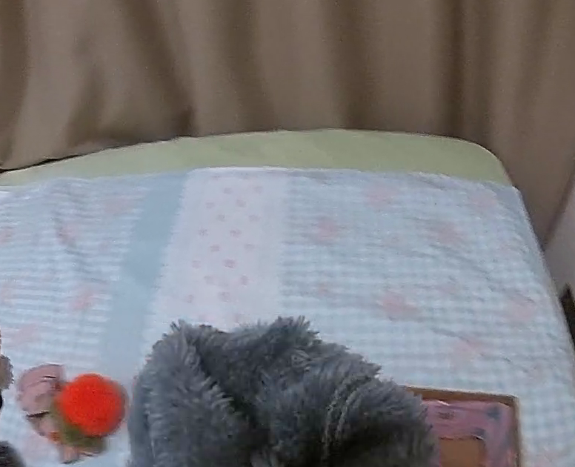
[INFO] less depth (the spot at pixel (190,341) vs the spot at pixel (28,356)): the spot at pixel (190,341)
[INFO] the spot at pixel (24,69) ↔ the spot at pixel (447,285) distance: 31.7 inches
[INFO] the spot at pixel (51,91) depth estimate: 29.7 inches
